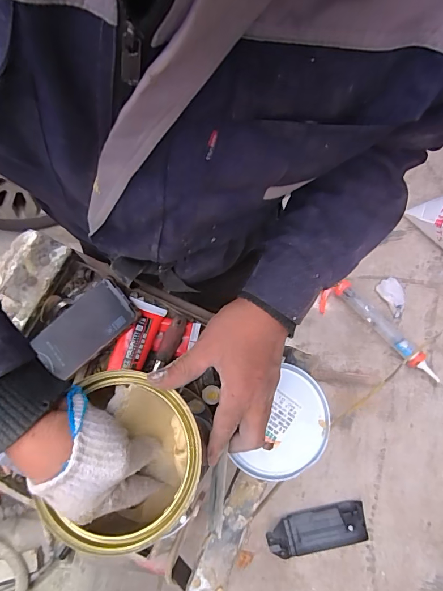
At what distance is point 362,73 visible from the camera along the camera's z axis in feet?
0.695

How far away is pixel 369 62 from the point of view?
21.0 centimetres

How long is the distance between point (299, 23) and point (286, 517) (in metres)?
1.295

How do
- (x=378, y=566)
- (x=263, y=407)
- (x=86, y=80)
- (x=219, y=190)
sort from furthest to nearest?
(x=378, y=566)
(x=263, y=407)
(x=219, y=190)
(x=86, y=80)

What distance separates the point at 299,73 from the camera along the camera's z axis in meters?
0.203

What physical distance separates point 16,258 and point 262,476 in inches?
17.51

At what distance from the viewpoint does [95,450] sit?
0.292 meters

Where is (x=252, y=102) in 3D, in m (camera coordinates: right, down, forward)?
(0.017, -0.102, 0.203)

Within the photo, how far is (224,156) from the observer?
0.261m

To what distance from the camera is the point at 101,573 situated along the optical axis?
3.871 feet

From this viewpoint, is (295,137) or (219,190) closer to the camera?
(295,137)

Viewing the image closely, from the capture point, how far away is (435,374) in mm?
1219

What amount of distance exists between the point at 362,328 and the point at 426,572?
76.2 cm

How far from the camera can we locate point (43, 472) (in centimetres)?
28.0

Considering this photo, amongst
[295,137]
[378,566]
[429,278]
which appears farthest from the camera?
[429,278]

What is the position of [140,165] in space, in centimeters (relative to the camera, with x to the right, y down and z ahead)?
(-5.4, -8.8, 26.1)

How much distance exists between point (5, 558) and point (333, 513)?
1014 mm

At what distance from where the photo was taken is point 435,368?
123.5 cm

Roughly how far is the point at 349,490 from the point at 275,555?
0.306 m

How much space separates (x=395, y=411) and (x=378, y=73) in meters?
1.247

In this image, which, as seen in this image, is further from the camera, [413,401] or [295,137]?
[413,401]

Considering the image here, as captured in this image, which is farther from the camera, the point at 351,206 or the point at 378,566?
the point at 378,566

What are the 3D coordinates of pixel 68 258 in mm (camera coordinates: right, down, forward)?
(-220, -53, 554)
